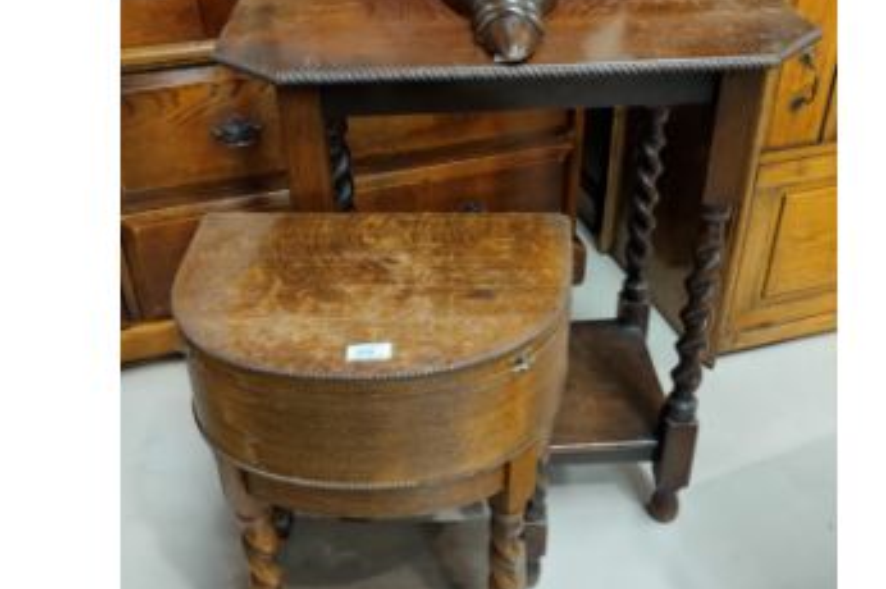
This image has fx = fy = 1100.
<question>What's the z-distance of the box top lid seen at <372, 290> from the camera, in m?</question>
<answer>The box top lid seen at <372, 290> sits about 1.16 meters away.</answer>
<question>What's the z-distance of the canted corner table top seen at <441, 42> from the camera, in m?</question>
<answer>The canted corner table top seen at <441, 42> sits about 1.29 meters away.</answer>
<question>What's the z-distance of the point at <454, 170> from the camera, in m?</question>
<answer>The point at <454, 170> sits about 2.06 meters away.</answer>
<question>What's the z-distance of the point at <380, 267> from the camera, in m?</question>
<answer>The point at <380, 267> sits about 1.19 meters away.</answer>
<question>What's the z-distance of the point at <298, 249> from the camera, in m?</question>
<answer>The point at <298, 249> sits about 1.22 meters away.</answer>
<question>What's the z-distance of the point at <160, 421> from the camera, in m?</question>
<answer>The point at <160, 421> sits about 1.96 meters away.</answer>
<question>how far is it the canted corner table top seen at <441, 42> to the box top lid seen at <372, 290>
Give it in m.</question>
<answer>~0.32 meters</answer>
